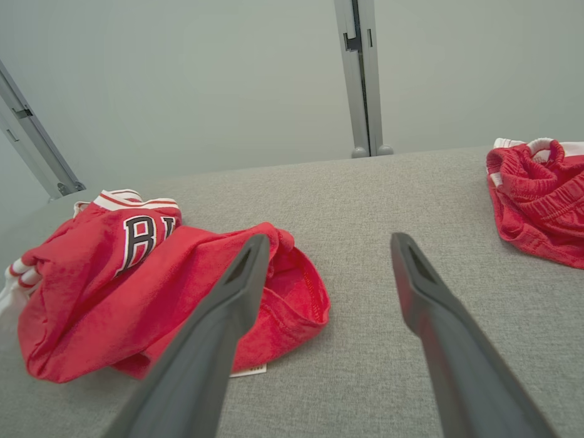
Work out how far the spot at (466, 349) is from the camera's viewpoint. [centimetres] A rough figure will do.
7 centimetres
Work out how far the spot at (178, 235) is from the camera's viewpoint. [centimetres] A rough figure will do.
24 centimetres
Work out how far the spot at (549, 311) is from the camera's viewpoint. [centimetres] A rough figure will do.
18 centimetres
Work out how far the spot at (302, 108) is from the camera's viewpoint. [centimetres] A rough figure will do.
77 centimetres
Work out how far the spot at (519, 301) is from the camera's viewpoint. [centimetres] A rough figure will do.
19 centimetres
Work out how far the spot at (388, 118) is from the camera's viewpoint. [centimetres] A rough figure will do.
73 centimetres
